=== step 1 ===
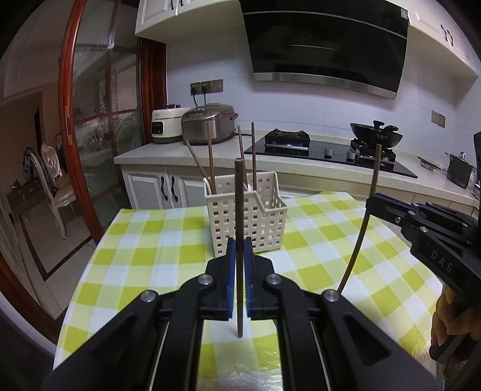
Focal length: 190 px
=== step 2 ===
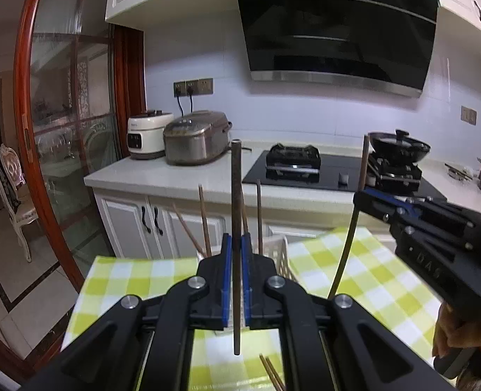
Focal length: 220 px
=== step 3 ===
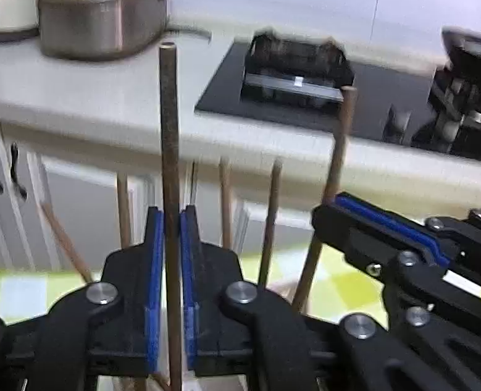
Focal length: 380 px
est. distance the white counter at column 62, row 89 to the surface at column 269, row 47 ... 404 millimeters
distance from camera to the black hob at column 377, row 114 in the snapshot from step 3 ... 661 millimeters
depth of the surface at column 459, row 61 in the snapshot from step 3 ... 690 millimeters
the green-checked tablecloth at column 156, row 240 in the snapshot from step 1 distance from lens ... 408 millimeters
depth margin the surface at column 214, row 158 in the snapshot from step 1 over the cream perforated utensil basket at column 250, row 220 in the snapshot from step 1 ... 381 millimeters
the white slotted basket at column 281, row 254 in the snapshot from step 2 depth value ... 365 millimeters
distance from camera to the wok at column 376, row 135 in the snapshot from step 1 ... 634 millimeters
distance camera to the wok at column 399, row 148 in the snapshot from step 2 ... 636 millimeters
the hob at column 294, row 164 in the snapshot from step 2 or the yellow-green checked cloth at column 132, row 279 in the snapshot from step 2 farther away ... The hob
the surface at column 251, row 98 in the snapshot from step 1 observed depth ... 1096 millimeters
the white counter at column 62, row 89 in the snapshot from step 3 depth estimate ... 608 millimeters
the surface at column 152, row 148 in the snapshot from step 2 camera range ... 1007 millimeters
